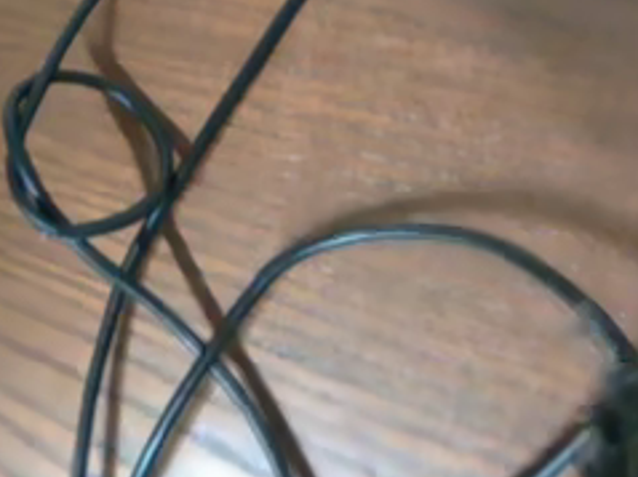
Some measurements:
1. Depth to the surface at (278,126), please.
25.8 centimeters or so.
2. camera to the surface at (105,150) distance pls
Close to 27.1 centimeters.
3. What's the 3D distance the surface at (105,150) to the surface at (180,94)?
Roughly 3.1 centimeters in a straight line.
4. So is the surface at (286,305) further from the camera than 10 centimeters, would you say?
yes
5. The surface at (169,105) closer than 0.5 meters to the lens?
yes
